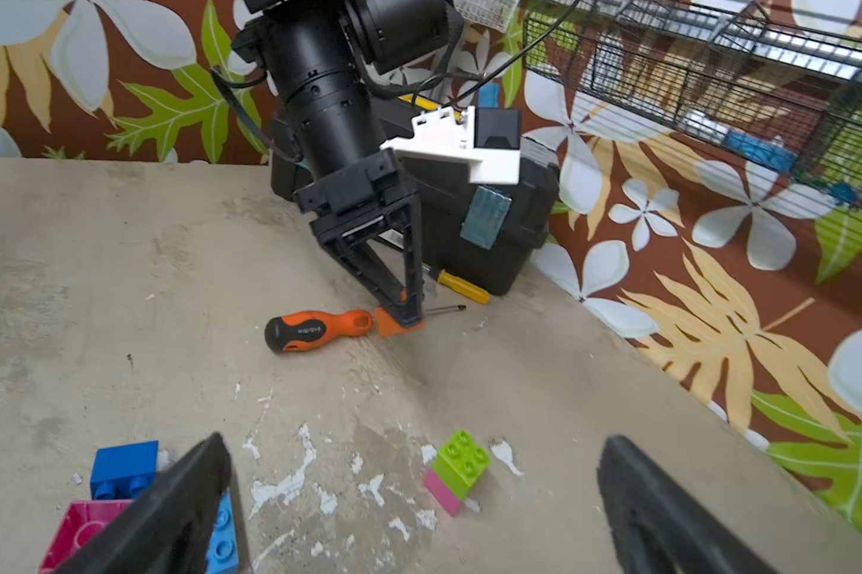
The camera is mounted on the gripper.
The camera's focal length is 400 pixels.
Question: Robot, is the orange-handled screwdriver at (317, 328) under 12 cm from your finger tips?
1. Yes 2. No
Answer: 2. No

